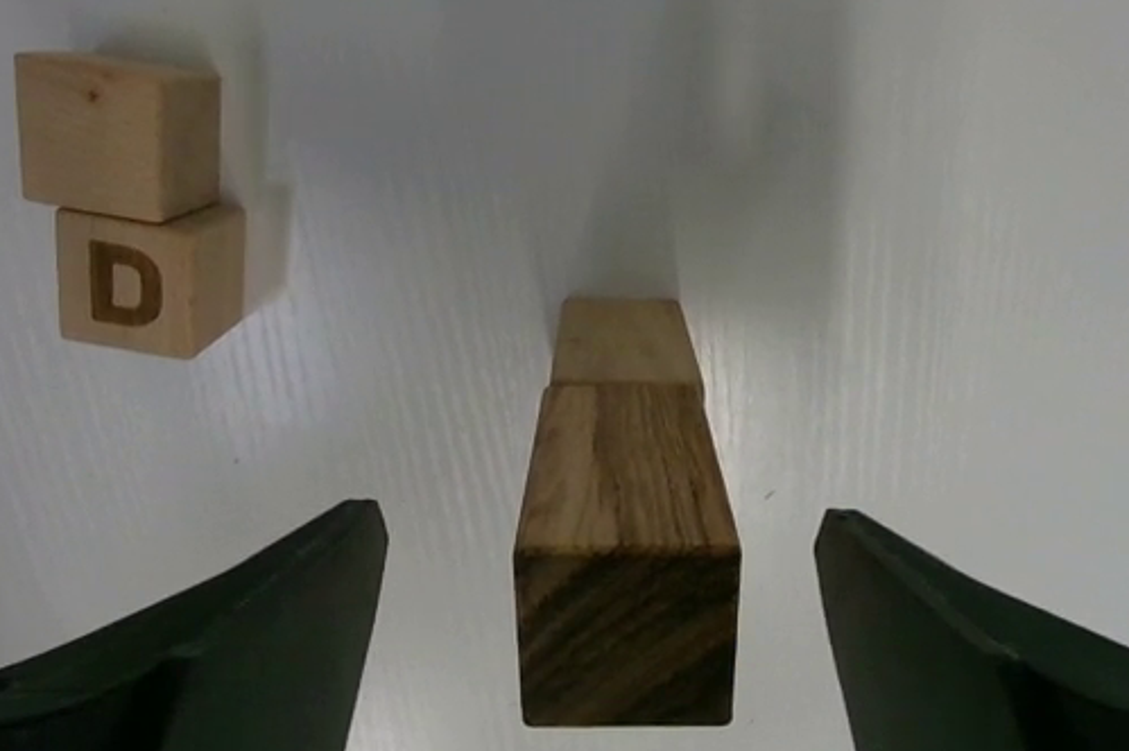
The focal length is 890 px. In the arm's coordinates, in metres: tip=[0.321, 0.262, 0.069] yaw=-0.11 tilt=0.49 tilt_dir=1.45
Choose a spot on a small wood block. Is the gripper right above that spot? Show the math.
Small wood block: pixel (609, 340)
Where the gripper would land: (592, 531)
Offset right in the picture ≈ 0.004 m
Offset up in the picture ≈ 0.018 m
Picture right, in the arm's axes = (cos(yaw), sin(yaw)) = (cos(-0.11), sin(-0.11)) = (0.994, -0.110)
Picture up, in the arm's axes = (-sin(yaw), cos(yaw)) = (0.110, 0.994)
Move = offset right * picture right + offset up * picture up = 0.004 * (0.994, -0.110) + 0.018 * (0.110, 0.994) = (0.006, 0.017) m
Target = tip + move = (0.321, 0.262) + (0.006, 0.017) = (0.327, 0.279) m
Length of the move = sqrt(0.006^2 + 0.017^2) = 0.018 m
Lined up (within 0.02 m)? 0.018 < 0.02, so yes
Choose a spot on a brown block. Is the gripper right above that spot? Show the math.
Brown block: pixel (625, 559)
Where the gripper would land: (592, 531)
Offset right in the picture ≈ 0.004 m
Offset up in the picture ≈ 0.015 m (as if seen from straight overhead; perspective puts the point's pixel below the landing spot)
Picture right, in the arm's axes = (cos(yaw), sin(yaw)) = (cos(-0.11), sin(-0.11)) = (0.994, -0.110)
Picture up, in the arm's axes = (-sin(yaw), cos(yaw)) = (0.110, 0.994)
Move = offset right * picture right + offset up * picture up = 0.004 * (0.994, -0.110) + 0.015 * (0.110, 0.994) = (0.006, 0.014) m
Target = tip + move = (0.321, 0.262) + (0.006, 0.014) = (0.327, 0.276) m
Length of the move = sqrt(0.006^2 + 0.014^2) = 0.015 m
Lined up (within 0.02 m)? 0.015 < 0.02, so yes
